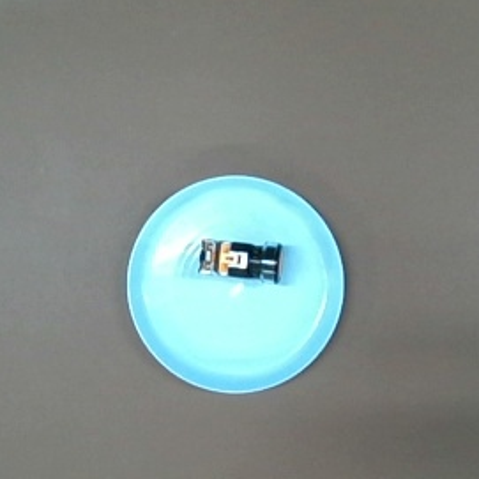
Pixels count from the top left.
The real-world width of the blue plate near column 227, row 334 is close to 19cm.
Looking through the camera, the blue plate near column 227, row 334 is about 60cm away.
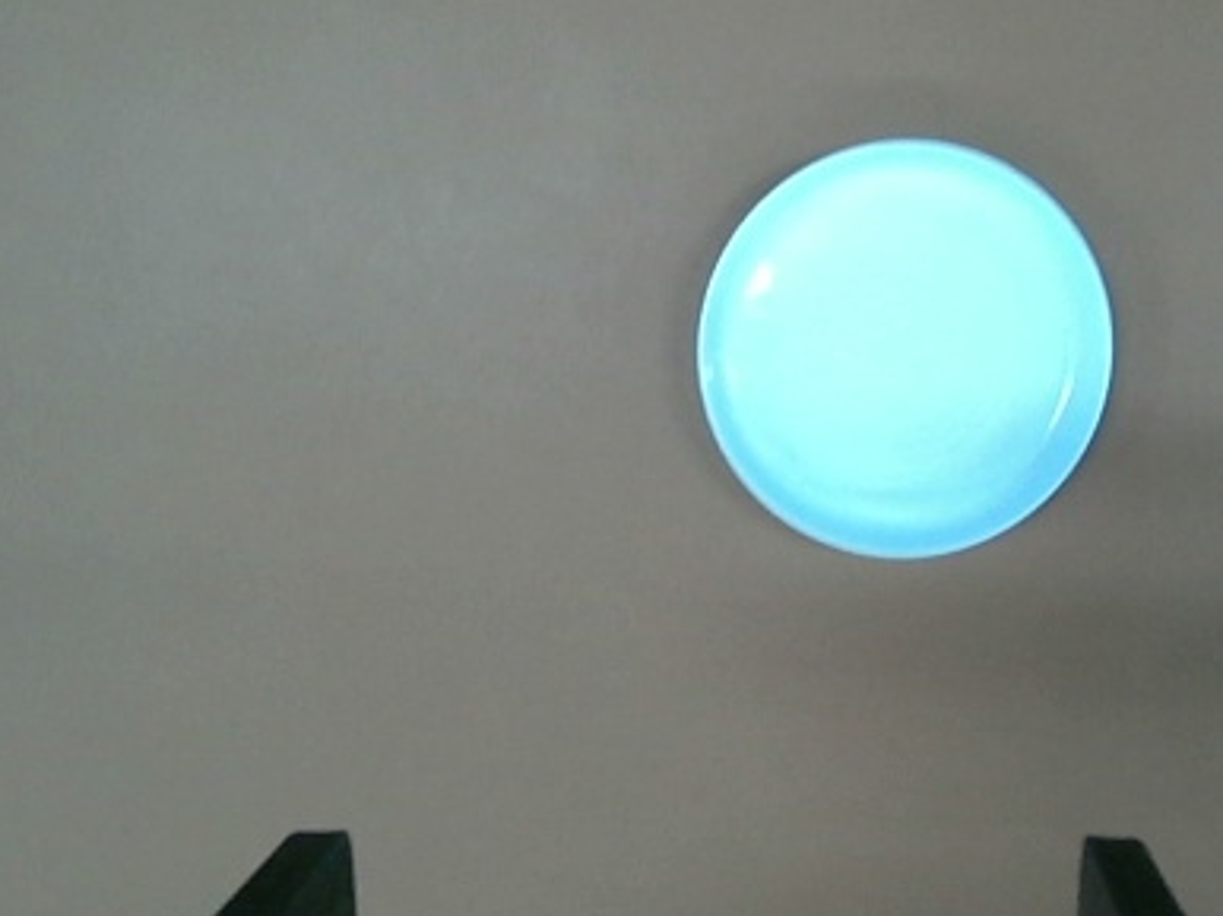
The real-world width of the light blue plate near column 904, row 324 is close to 19cm.
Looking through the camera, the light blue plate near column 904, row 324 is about 56cm away.
